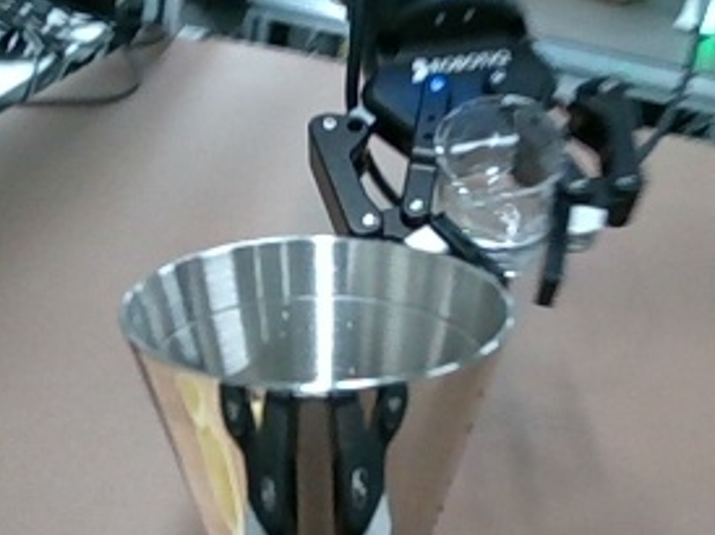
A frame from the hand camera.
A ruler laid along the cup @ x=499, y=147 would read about 6.4 cm.
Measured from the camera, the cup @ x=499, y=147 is 37.5 cm away.
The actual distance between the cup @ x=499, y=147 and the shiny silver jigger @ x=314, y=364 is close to 23.8 cm.
